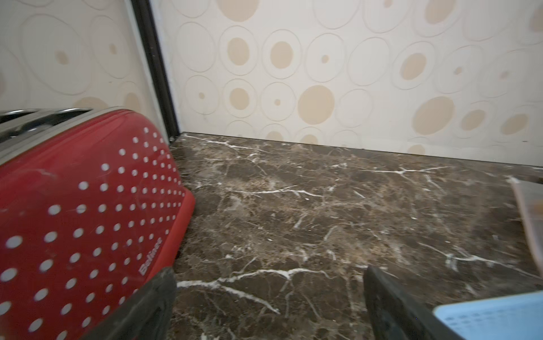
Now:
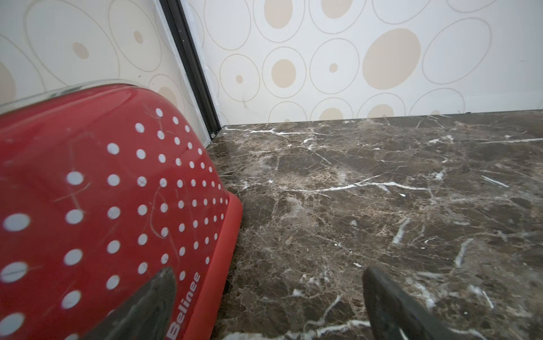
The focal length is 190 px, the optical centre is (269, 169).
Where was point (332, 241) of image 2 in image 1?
[257, 226]
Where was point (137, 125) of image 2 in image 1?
[134, 138]
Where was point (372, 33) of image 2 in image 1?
[304, 85]
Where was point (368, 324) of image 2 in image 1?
[269, 271]
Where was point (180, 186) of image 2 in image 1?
[154, 178]
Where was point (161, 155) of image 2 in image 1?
[145, 158]
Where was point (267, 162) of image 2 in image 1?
[219, 168]
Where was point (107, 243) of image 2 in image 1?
[116, 205]
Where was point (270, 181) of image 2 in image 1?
[219, 183]
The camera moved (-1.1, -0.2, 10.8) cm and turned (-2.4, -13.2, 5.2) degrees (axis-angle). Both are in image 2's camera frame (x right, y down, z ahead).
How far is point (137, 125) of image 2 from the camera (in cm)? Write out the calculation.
Match in image 1: (134, 138)
Lens distortion: small
With the camera's turn undone = (134, 138) rotated by (2.4, 13.2, -5.2) degrees = (189, 143)
Disparity in x = 189 - 137 = 52 px
Pixels from centre = 189 - 269 = -80 px
Depth = (focal length · move right - pixels from centre · move ahead) / disparity = (190 · (-1.1) - (-80) · 10.8) / 52 = (-209 - (-864)) / 52 = 655 / 52 = 12.6 cm
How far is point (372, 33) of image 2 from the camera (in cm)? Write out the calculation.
Match in image 1: (304, 85)
Lens distortion: small, but non-square pixels can throw off triangulation
Depth by eye ≈ 37.5 cm
